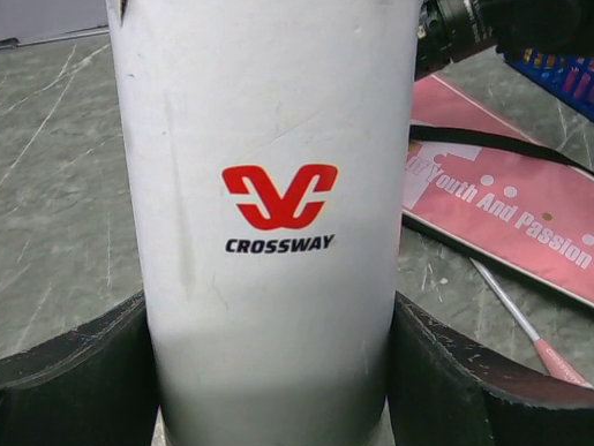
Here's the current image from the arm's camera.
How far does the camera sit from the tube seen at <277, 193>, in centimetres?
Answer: about 8.1 centimetres
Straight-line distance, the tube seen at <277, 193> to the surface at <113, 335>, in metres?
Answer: about 0.049 metres
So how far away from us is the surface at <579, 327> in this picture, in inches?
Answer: about 15.3 inches
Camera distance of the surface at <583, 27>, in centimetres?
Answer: about 24.2 centimetres
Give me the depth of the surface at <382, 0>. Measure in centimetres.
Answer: about 7.6 centimetres
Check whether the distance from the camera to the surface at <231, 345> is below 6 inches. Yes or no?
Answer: yes
